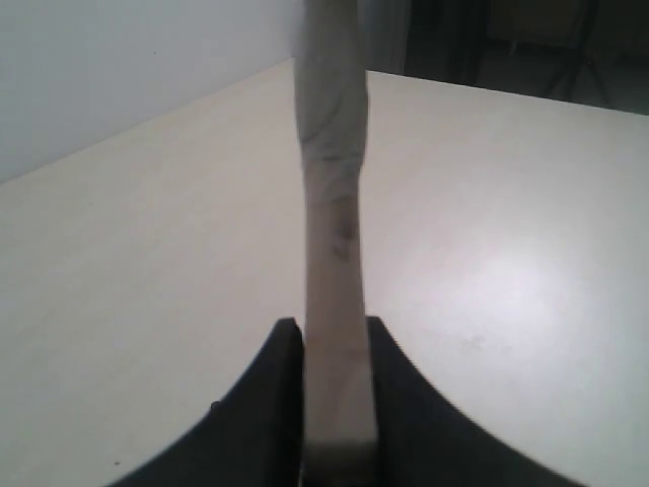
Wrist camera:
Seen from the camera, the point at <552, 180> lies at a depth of 53.3 centimeters.
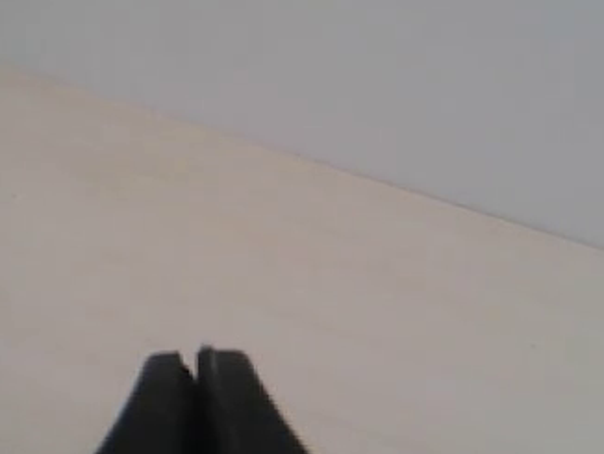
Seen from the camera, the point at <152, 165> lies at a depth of 62.5 centimeters.
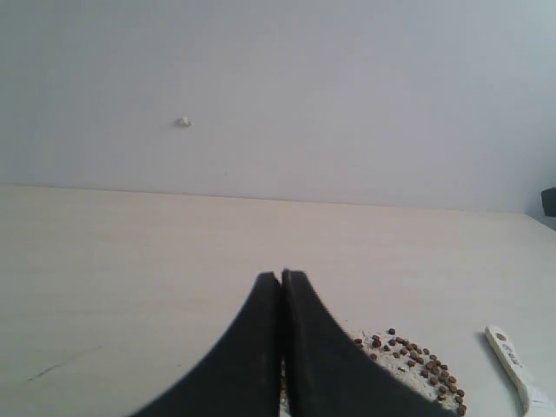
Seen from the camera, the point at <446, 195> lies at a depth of 90.5 centimeters.
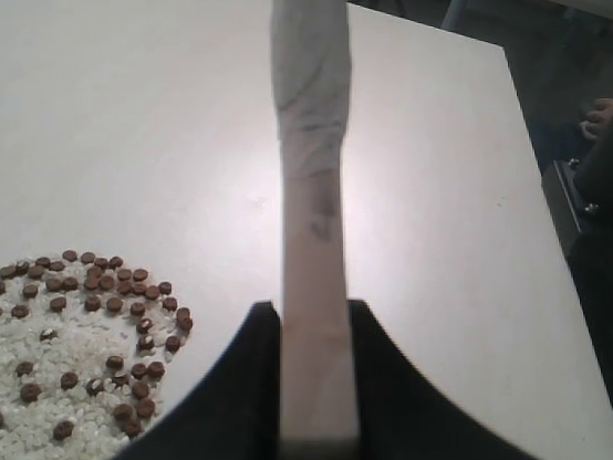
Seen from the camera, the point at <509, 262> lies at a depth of 39.9 centimeters.
